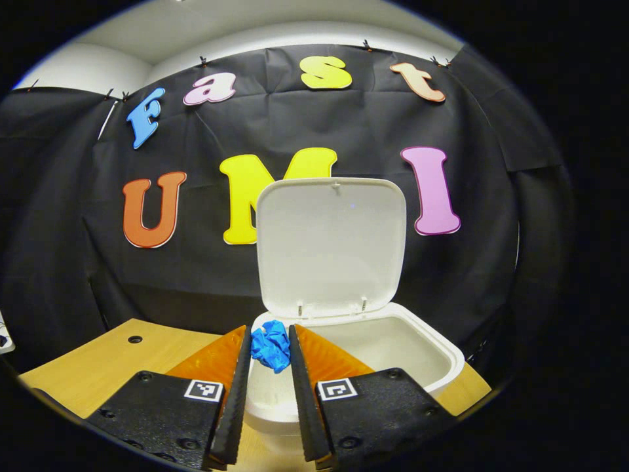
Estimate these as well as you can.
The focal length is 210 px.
how far the spot at <120, 116> from the bin located at <379, 341>
[centimeters] Answer in JSON. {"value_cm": 128.1}
Which lies at the greater depth: the spot at <387, 214> or the blue crumpled paper located at <271, 346>? Answer in JSON. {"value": "spot at <387, 214>"}
depth from camera for the bin located at <379, 341>
[centimeters] Answer in JSON. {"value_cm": 23.6}
Determine whether the spot at <421, 168> is positioned at a distance of less than 140 cm from the camera. Answer in JSON. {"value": true}
Estimate the distance from the camera to the spot at <266, 215>. [centimeters] Answer in JSON. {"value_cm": 22.7}
The spot at <238, 385> vs the spot at <120, 116>: is the first one nearer the camera? Answer in JSON. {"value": true}
